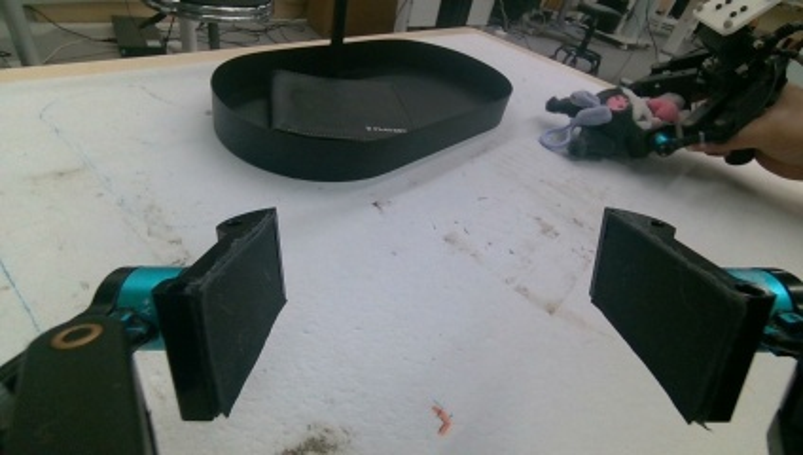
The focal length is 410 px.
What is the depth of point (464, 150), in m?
0.347
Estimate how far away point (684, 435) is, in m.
0.180
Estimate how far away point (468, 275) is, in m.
0.230
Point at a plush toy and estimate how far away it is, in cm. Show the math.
Location: (614, 118)
Endpoints: (611, 90), (611, 156)
Size in pixels = 156 - 90 = 66 px
Real size: about 6.3 cm
Depth = focal length * real size / size in pixels = 410 * 6.3 / 66 = 39.1 cm
